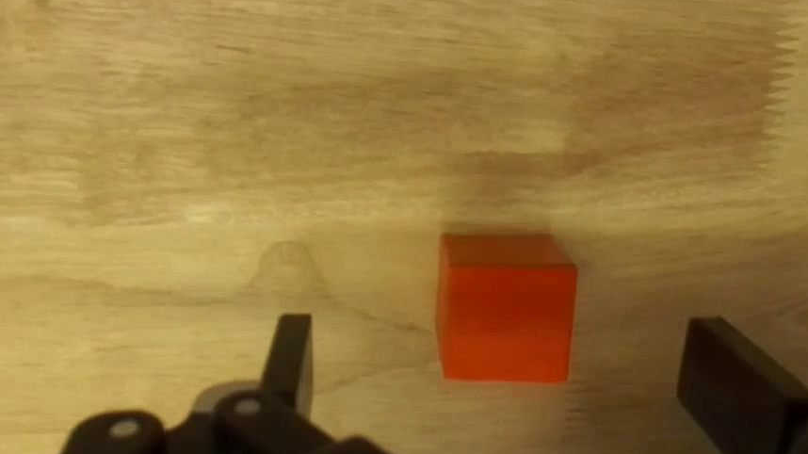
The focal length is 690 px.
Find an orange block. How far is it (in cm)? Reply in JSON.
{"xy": [509, 325], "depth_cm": 17.6}
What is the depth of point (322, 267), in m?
0.204
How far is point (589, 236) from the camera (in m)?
0.200
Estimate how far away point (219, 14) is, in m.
0.184
